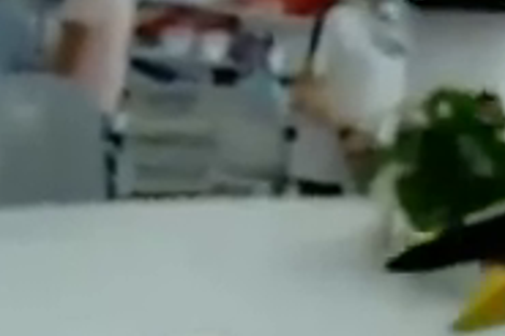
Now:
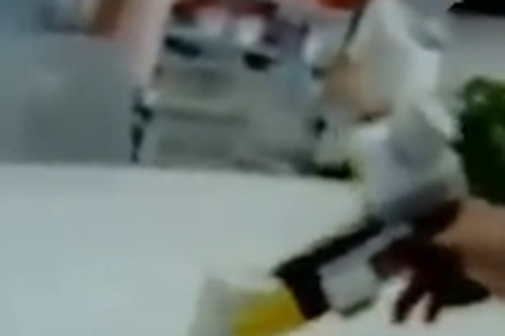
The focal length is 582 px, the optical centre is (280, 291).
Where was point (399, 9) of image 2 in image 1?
[360, 20]
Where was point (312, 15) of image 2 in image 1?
[276, 25]
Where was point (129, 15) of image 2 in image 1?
[92, 44]
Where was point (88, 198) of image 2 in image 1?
[67, 239]
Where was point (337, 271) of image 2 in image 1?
moved
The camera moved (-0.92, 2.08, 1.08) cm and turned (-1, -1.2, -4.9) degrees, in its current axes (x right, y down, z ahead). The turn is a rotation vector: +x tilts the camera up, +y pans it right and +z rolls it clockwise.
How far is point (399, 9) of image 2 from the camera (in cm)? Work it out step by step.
Same point in image 1: (360, 20)
Lens distortion: too large to triangulate
Depth ≈ 160.7 cm
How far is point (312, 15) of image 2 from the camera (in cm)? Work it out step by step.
Same point in image 1: (276, 25)
Lens distortion: too large to triangulate
Depth ≈ 537.8 cm
